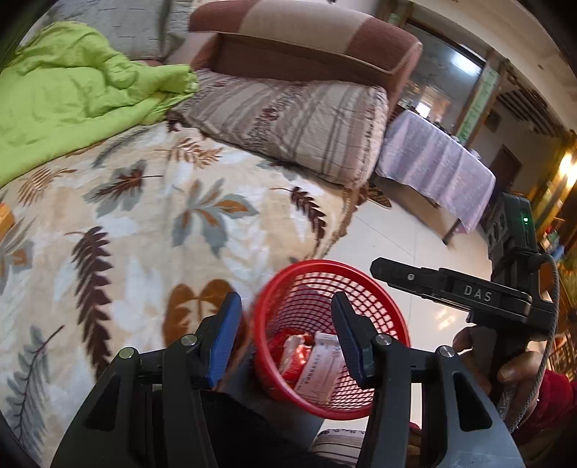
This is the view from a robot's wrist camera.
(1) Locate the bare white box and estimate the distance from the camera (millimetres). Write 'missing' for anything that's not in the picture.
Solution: missing
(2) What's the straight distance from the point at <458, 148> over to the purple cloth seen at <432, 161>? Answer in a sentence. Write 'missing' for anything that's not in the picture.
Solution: The distance of the point at <458, 148> from the purple cloth seen at <432, 161> is about 257 millimetres.
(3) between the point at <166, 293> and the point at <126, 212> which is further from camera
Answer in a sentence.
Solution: Ranking the point at <166, 293> and the point at <126, 212> by depth, the farther comes out as the point at <126, 212>.
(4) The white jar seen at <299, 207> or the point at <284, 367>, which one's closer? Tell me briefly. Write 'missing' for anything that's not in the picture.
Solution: missing
